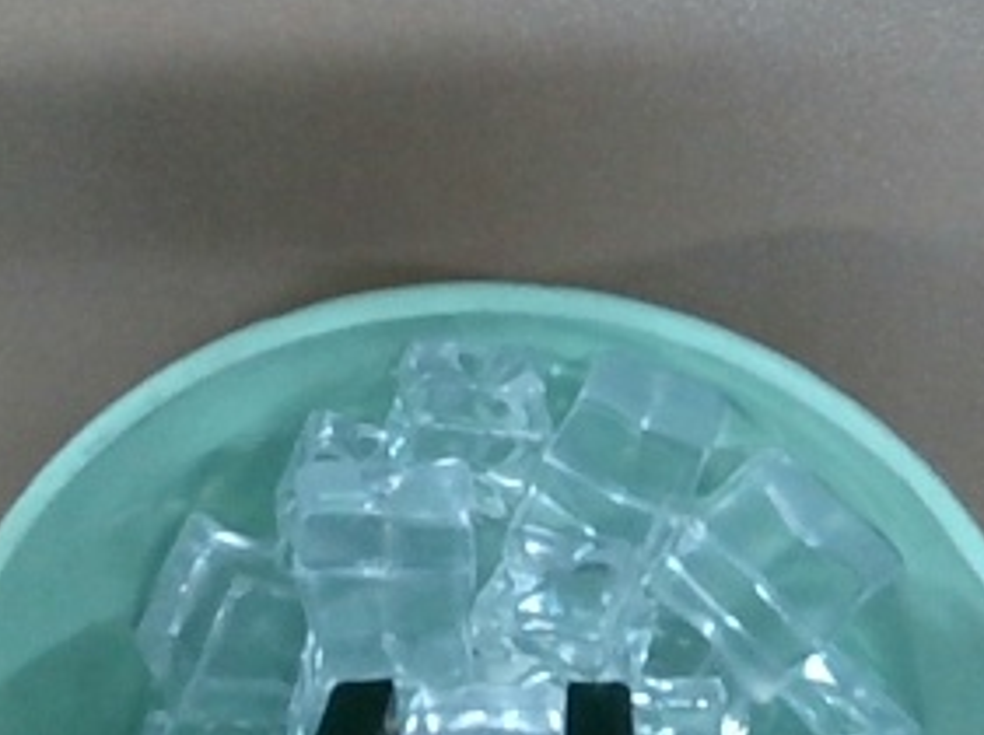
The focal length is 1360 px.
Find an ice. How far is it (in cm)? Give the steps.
Location: (775, 561)
Edge pixels: (703, 505), (834, 636)
Size in pixels = √((834 − 703)² + (636 − 505)²) = 185 px
Actual size ≈ 2.5 cm
Depth = focal length × actual size / size in pixels = 1360 × 2.5 / 185 = 18.4 cm
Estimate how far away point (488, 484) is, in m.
0.18
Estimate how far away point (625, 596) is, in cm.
18.3
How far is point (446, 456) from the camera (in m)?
0.18
